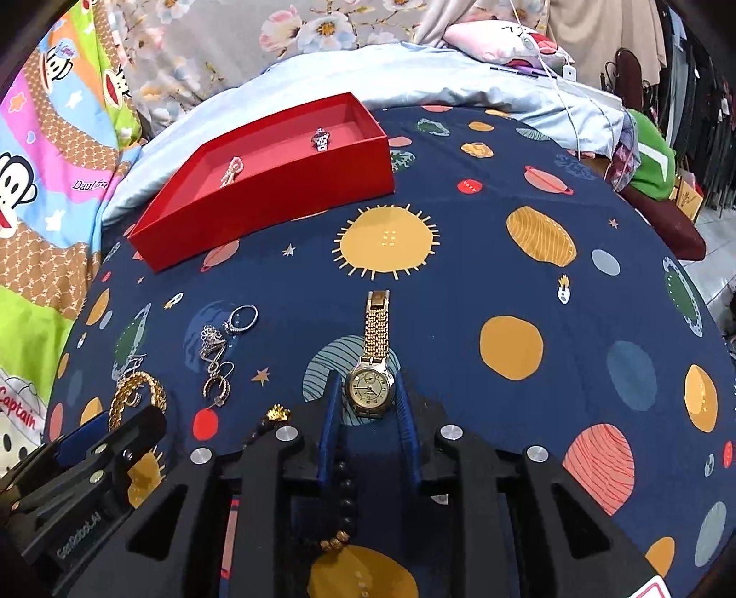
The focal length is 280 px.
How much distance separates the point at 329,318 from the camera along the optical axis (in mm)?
157

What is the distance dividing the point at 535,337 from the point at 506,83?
1.790 ft

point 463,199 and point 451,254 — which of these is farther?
point 463,199

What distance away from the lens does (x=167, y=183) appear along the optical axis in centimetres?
24.5

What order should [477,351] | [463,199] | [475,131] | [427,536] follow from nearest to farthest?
[427,536], [477,351], [463,199], [475,131]

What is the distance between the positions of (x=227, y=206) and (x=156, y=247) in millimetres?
86

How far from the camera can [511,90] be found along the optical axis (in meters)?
0.34

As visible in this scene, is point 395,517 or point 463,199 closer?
point 395,517

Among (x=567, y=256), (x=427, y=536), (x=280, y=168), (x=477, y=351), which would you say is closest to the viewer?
(x=427, y=536)

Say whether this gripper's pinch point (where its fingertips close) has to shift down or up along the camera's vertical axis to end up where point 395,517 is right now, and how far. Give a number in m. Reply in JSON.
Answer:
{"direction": "down", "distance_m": 0.048}

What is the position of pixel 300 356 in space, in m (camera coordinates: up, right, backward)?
(-0.025, -0.036, -0.146)

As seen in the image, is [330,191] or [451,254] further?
[330,191]

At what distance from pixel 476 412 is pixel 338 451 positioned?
0.206ft

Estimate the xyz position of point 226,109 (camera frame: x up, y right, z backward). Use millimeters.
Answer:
(552, -395, -568)

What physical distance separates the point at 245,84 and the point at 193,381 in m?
1.15

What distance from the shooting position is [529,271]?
5.94 inches

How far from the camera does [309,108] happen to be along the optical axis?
0.32 meters

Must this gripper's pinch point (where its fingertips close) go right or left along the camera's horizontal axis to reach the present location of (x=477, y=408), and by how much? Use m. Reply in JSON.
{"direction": "right", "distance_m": 0.046}

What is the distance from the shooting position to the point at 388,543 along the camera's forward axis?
0.09 meters

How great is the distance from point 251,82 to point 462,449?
1.23 meters

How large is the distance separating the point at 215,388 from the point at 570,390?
7.36 inches

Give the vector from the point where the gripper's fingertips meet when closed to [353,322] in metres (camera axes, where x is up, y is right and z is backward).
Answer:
(0.030, -0.010, -0.023)

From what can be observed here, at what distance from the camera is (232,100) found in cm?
66.9

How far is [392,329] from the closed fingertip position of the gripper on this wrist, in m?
0.03

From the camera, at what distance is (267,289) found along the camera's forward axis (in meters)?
0.18

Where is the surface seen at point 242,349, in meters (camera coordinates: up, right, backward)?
(-0.023, -0.074, -0.154)

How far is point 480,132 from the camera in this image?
0.916 feet
